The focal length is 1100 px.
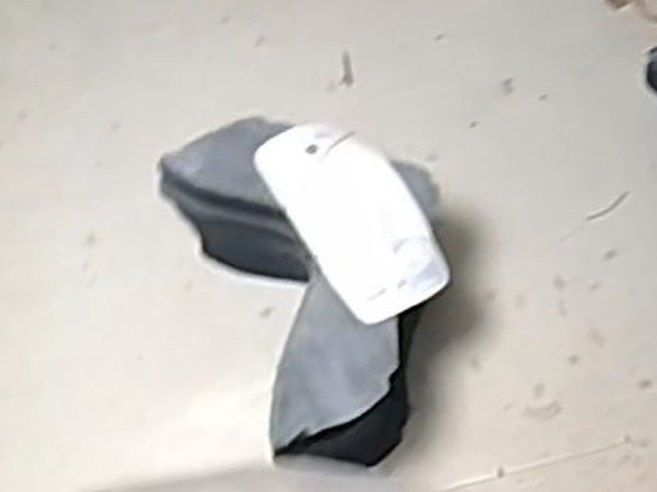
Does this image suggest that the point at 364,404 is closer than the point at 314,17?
Yes

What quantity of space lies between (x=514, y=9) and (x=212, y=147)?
235 mm

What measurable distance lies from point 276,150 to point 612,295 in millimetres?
204

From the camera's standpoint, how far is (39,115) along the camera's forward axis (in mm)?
654

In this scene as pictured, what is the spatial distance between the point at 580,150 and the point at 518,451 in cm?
18.1

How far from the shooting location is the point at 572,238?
1.983 feet

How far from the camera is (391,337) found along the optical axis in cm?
48.3

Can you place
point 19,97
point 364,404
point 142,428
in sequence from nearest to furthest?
point 364,404, point 142,428, point 19,97

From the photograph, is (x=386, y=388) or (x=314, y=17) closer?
(x=386, y=388)

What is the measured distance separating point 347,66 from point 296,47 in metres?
0.033

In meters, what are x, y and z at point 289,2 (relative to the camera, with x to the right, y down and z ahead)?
(-0.023, -0.148, 0.669)

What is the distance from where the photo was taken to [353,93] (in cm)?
65.0

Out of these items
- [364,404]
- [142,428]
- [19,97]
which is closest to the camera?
[364,404]

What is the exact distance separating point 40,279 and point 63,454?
0.098 m

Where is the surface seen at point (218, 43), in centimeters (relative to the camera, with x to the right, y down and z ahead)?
(-6.6, -12.2, 66.6)

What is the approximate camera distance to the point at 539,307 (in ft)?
1.921

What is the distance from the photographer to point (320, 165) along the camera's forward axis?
51.9 centimetres

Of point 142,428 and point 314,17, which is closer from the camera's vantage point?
point 142,428

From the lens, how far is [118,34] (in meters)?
0.672

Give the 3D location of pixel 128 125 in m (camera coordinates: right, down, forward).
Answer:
(-0.116, -0.070, 0.651)

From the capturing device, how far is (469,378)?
0.575 metres

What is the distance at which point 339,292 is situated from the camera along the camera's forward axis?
1.624 ft

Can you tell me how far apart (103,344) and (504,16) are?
30.2cm
